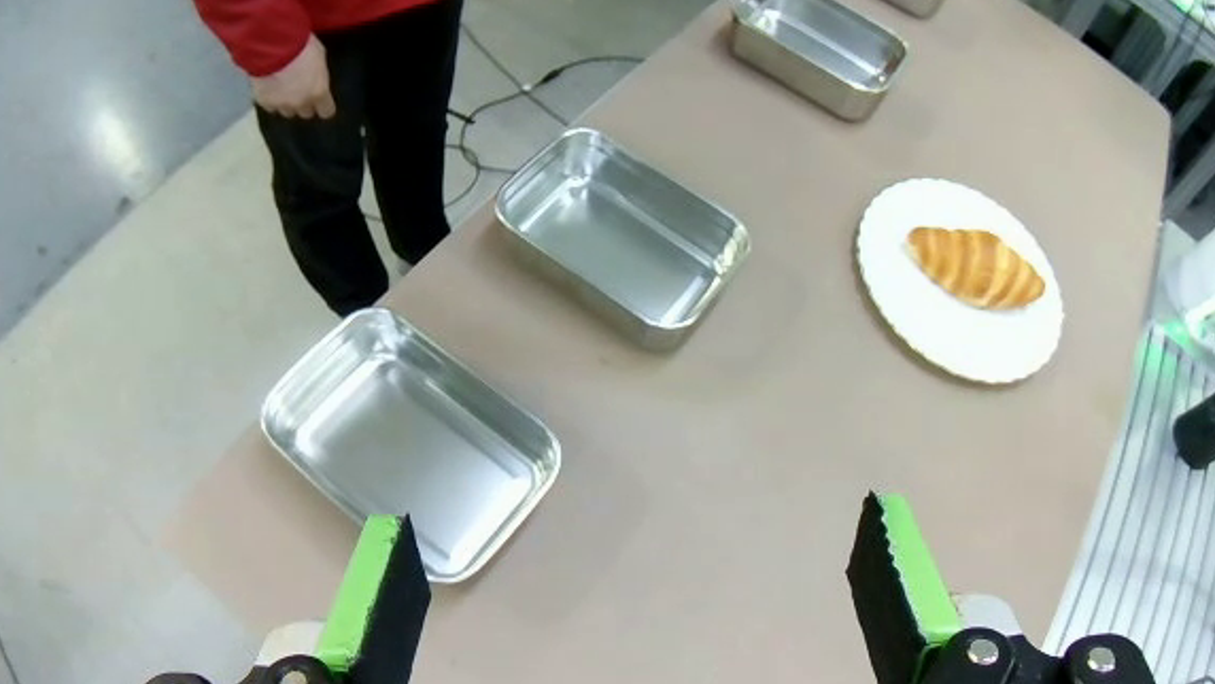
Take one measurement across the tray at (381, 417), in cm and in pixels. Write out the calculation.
Physical span ≈ 12.8 cm
Edges: (352, 514), (465, 368)
Span in pixels = √((465 − 352)² + (514 − 368)²) = 185 px
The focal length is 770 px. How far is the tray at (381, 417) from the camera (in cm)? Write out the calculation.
Depth = focal length × physical span / span in pixels = 770 × 12.8 / 185 = 53.3 cm
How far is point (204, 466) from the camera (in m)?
1.400
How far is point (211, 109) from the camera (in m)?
1.860
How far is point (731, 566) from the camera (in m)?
0.524
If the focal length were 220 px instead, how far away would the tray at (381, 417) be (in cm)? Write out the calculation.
Depth = focal length × physical span / span in pixels = 220 × 12.8 / 185 = 15.2 cm
